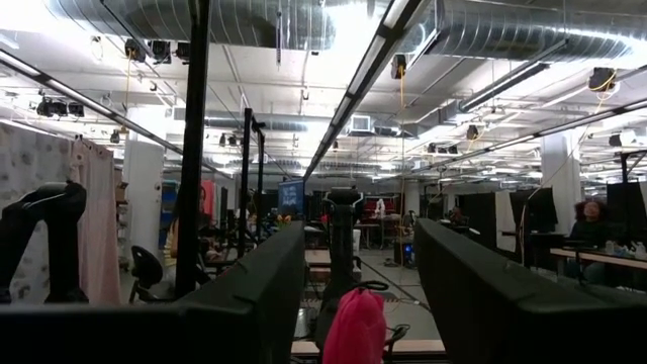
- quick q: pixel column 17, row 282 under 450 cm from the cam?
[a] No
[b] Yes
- [b]
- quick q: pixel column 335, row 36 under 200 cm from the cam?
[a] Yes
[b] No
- [b]
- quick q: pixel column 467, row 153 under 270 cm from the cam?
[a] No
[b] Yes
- [a]
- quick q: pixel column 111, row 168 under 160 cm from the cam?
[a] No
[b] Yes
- [a]
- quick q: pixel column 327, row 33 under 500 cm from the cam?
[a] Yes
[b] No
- [a]
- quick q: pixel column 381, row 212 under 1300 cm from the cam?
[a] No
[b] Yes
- [b]
